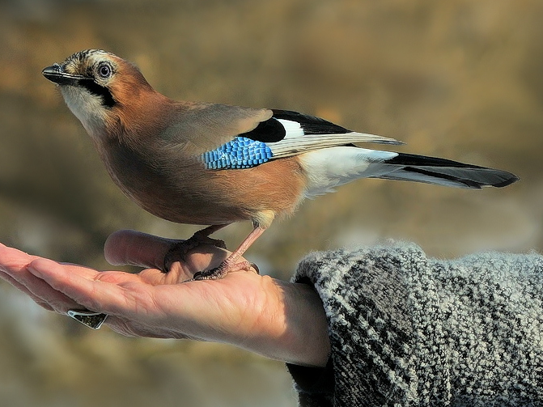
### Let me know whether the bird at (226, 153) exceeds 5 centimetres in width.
yes

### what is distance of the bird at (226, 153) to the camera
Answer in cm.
approximately 61.2 centimetres

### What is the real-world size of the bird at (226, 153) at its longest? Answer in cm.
approximately 32.0 centimetres

